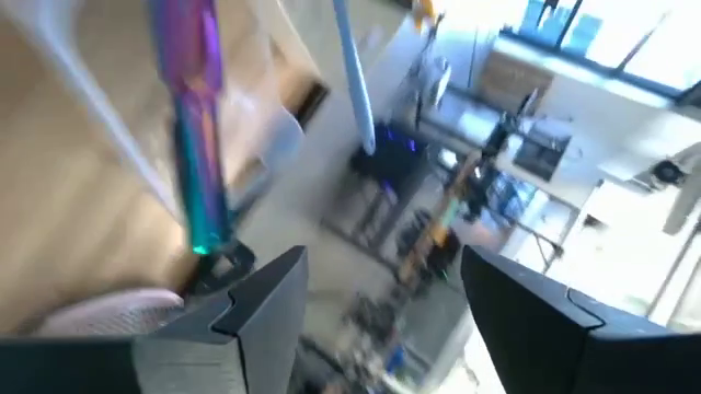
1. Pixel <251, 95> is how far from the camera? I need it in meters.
Approx. 0.380 m
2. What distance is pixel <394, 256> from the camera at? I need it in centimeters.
Approx. 320.1 cm
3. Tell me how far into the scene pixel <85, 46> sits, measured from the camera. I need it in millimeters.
Approx. 227 mm
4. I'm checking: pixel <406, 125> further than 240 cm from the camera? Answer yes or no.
Yes
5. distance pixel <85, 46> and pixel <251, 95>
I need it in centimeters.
Approx. 16.5 cm
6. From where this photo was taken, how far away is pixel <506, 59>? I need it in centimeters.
Approx. 379.2 cm
